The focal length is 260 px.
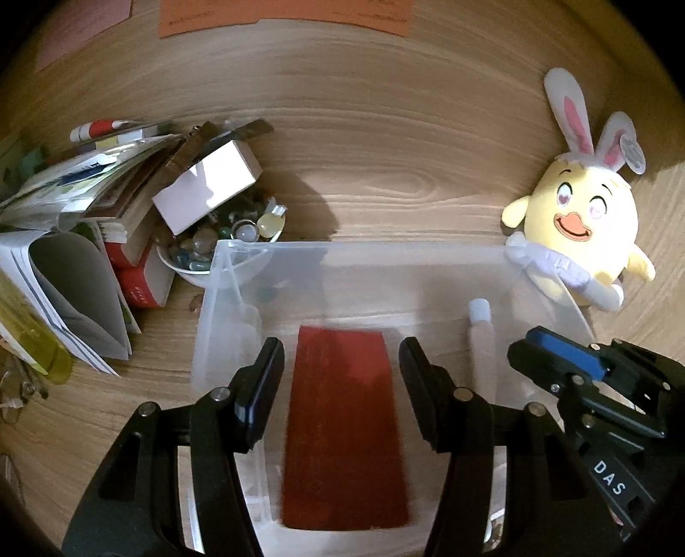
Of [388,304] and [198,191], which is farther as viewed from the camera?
[388,304]

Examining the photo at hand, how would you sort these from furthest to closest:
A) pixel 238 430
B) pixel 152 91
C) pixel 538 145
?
1. pixel 538 145
2. pixel 152 91
3. pixel 238 430

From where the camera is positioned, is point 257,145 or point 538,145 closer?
point 257,145

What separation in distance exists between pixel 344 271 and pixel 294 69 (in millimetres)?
168

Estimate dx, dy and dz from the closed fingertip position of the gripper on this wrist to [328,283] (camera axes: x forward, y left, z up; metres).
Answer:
(0.045, 0.009, 0.030)

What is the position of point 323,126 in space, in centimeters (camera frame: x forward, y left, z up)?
(20.3, 1.6, 13.1)

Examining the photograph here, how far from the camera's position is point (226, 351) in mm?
125

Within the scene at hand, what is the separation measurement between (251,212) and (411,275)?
13.0cm

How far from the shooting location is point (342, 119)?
20.0 centimetres

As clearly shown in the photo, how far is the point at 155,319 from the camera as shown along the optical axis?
0.18m

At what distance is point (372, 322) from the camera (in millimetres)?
207

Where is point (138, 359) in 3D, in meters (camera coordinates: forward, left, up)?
(0.156, 0.162, -0.065)

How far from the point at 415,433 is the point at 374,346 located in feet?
0.23

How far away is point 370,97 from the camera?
188 millimetres

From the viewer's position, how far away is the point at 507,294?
231 mm

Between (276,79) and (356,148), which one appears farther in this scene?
(356,148)

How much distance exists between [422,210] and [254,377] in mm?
261

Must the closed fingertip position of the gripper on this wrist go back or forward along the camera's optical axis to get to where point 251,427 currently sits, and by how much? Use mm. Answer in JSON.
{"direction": "back", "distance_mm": 63}

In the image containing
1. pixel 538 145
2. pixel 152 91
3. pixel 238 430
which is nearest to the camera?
pixel 238 430

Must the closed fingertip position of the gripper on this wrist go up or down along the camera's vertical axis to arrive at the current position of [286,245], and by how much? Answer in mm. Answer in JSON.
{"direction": "up", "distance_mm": 53}

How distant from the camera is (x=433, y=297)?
8.16 inches

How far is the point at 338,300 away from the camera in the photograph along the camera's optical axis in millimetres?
191

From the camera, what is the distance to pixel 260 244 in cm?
14.8

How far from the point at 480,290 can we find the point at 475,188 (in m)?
0.14

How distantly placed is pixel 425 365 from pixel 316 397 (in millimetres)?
60

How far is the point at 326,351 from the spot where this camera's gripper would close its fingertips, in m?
0.03

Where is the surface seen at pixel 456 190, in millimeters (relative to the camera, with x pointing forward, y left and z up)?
(272, -132, 101)
